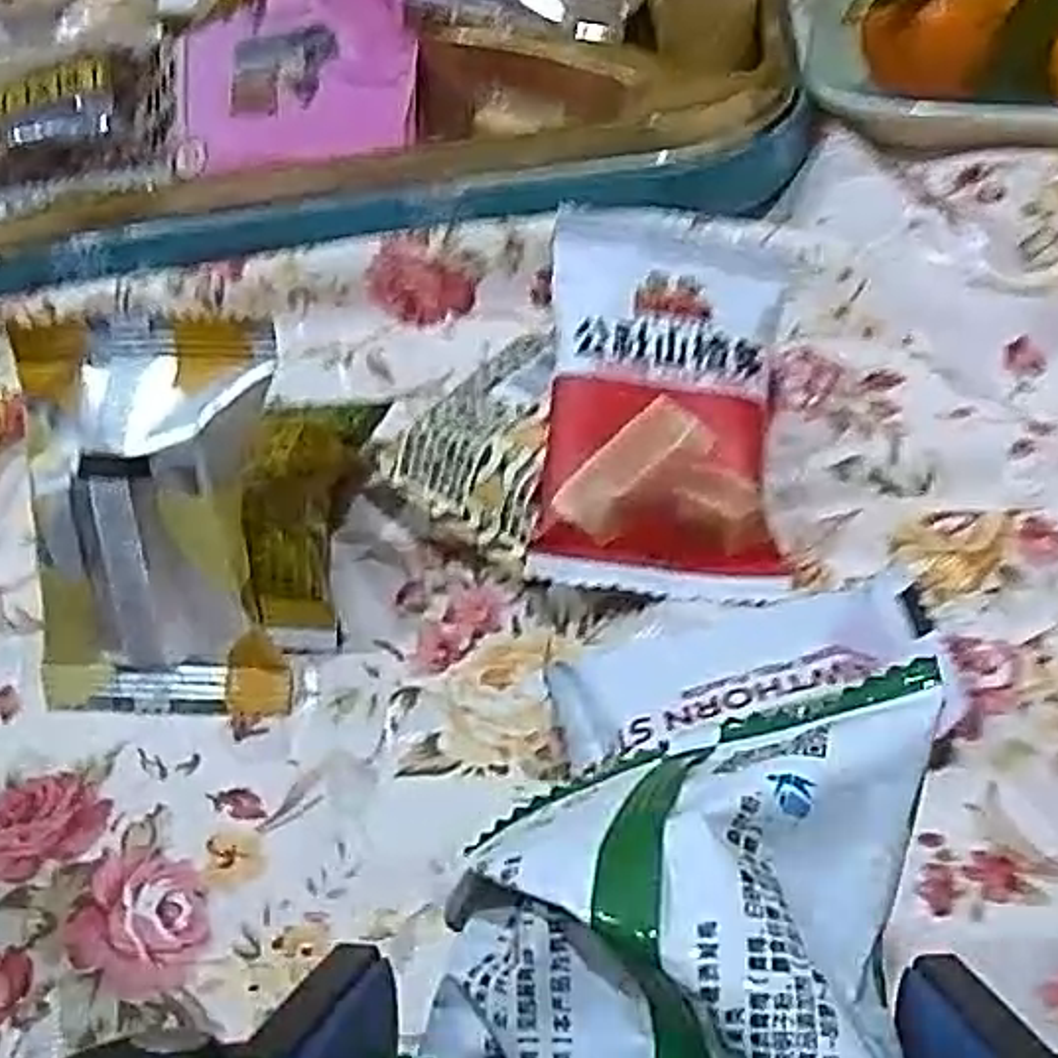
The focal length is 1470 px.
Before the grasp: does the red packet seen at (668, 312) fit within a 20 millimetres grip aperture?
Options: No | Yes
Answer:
No
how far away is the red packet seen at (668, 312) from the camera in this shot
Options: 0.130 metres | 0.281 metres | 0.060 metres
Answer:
0.281 metres
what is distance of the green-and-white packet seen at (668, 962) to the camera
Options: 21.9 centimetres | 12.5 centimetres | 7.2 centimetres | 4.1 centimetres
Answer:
12.5 centimetres
